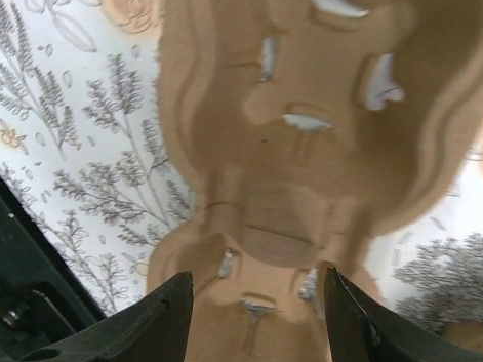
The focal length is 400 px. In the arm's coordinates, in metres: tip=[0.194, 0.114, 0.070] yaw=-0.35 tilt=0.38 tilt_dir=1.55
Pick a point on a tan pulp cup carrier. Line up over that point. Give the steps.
Tan pulp cup carrier: pixel (294, 201)
Spot straight below the gripper: (263, 257)
Offset right in the picture: about 0.011 m
Offset up in the picture: about 0.025 m
Picture right, in the arm's axes = (cos(yaw), sin(yaw)) = (cos(-0.35), sin(-0.35)) = (0.939, -0.343)
Picture up, in the arm's axes = (-sin(yaw), cos(yaw)) = (0.343, 0.939)
Move = offset right * picture right + offset up * picture up = 0.011 * (0.939, -0.343) + 0.025 * (0.343, 0.939) = (0.019, 0.020) m
Goal = tip + move = (0.194, 0.114) + (0.019, 0.020) = (0.213, 0.134) m
Distance to move = sqrt(0.019^2 + 0.020^2) = 0.028 m
Already lined up (within 0.02 m)? 0.028 >= 0.02, so no
